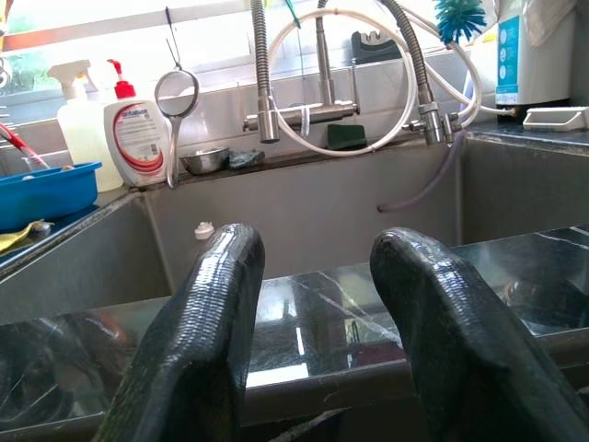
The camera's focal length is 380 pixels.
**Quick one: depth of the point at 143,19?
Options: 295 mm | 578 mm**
578 mm

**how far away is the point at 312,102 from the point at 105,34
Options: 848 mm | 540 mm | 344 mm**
344 mm

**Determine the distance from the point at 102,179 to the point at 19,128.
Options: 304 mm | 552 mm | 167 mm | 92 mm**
167 mm

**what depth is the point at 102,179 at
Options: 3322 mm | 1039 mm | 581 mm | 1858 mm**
581 mm

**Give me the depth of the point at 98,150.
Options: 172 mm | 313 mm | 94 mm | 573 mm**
573 mm

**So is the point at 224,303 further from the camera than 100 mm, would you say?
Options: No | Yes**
No

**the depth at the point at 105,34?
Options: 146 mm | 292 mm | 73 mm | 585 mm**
585 mm

